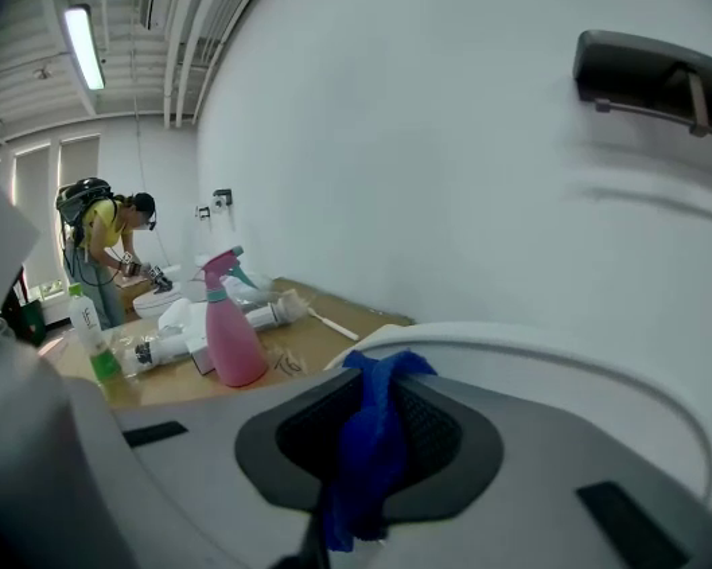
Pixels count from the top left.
The camera is separated from the surface at (218,105) by 1.23 m.
In camera coordinates, the surface at (490,175) has a depth of 0.24 m.
The distance separating the surface at (539,168) and the surface at (265,316) is roughly 0.58 m.
In the comparison between the surface at (451,363) and the surface at (280,219), the closer to the camera is the surface at (451,363).
Seen from the camera, the surface at (265,316) lies at a depth of 0.45 m.
The range from the camera to the surface at (539,168) is 0.19 m.
Relative to the camera, the surface at (259,120) sits at a depth of 0.72 m.
The distance from the surface at (259,120) to the surface at (280,219) is 0.52 m.
